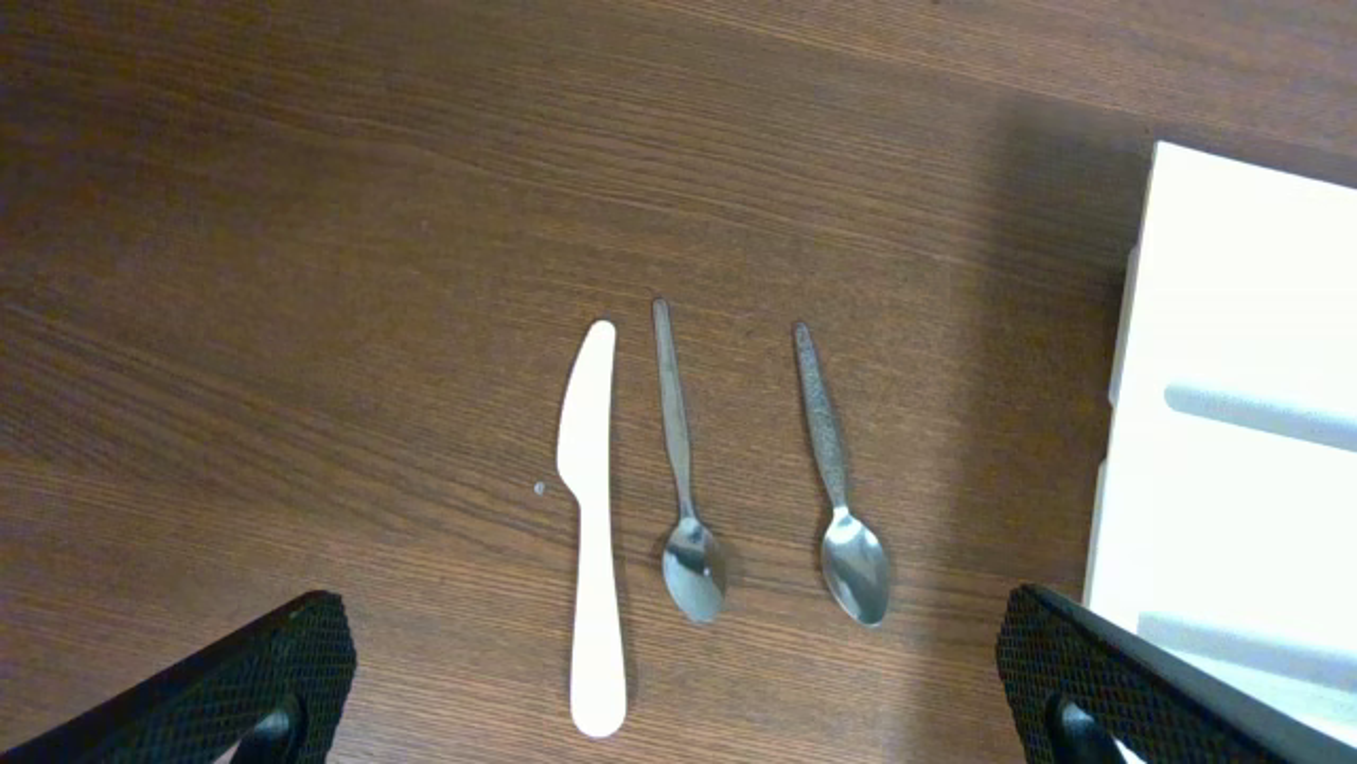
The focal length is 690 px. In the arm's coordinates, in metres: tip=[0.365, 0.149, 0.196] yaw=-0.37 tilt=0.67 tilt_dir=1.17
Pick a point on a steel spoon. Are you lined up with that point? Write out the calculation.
Steel spoon: at (855, 563)
Where the gripper would land if it went straight down: (667, 563)
Gap right in the image ≈ 0.081 m
Gap up in the image ≈ 0.000 m
Image right, in the arm's axes = (cos(yaw), sin(yaw)) = (cos(-0.37), sin(-0.37)) = (0.932, -0.362)
Image up, in the arm's axes = (-sin(yaw), cos(yaw)) = (0.362, 0.932)
Move = gap right · image right + gap up · image up = 0.081 · (0.932, -0.362) + 0.000 · (0.362, 0.932) = (0.075, -0.029) m
Goal = tip + move = (0.365, 0.149) + (0.075, -0.029) = (0.440, 0.120) m
Distance to move = √(0.075² + (-0.029)²) = 0.080 m
Lined up (within 0.02 m)? 0.080 ≥ 0.02, so no
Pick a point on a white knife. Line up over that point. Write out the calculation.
White knife: at (582, 442)
Where the gripper would land if it went straight down: (667, 563)
Gap right in the image ≈ -0.038 m
Gap up in the image ≈ 0.052 m
Image right, in the arm's axes = (cos(yaw), sin(yaw)) = (cos(-0.37), sin(-0.37)) = (0.932, -0.362)
Image up, in the arm's axes = (-sin(yaw), cos(yaw)) = (0.362, 0.932)
Move = gap right · image right + gap up · image up = -0.038 · (0.932, -0.362) + 0.052 · (0.362, 0.932) = (-0.017, 0.062) m
Goal = tip + move = (0.365, 0.149) + (-0.017, 0.062) = (0.348, 0.211) m
Distance to move = √((-0.017)² + 0.062²) = 0.064 m
Lined up before the move (within 0.02 m)? 0.064 ≥ 0.02, so no
